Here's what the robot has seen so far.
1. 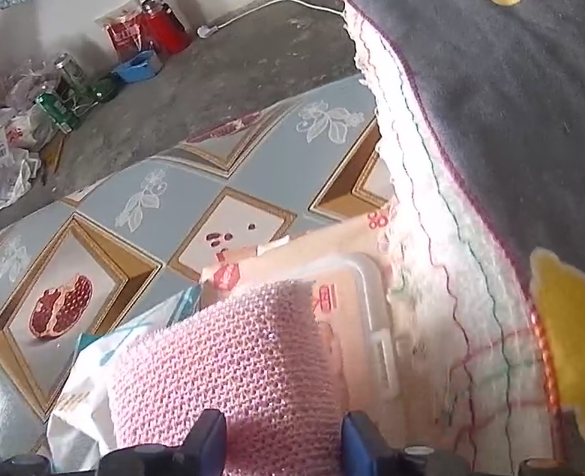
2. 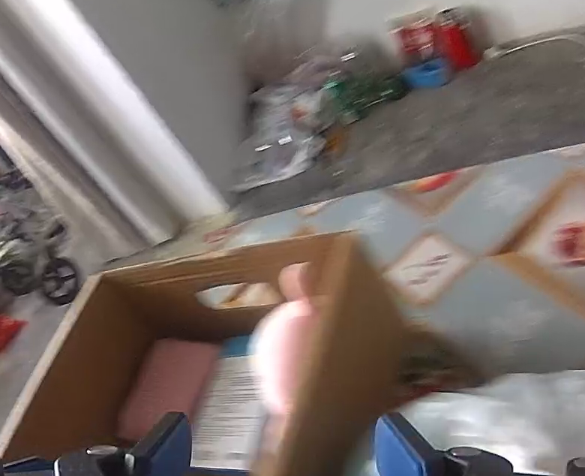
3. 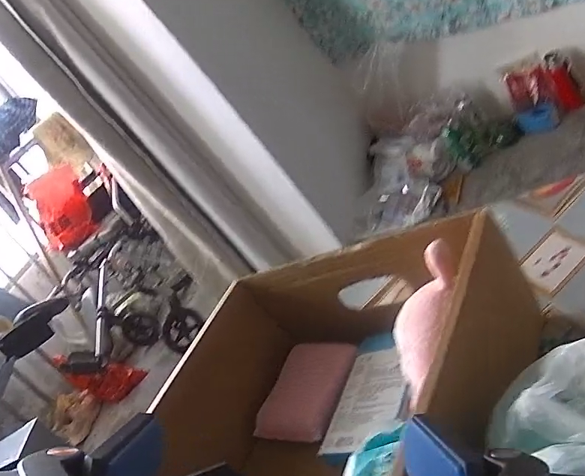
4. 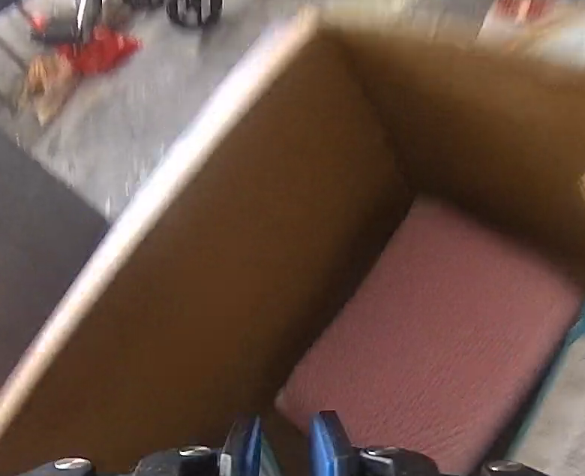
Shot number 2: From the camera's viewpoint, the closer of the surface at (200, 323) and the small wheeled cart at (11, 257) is the surface at (200, 323).
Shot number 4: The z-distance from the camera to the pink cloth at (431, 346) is 23.7cm.
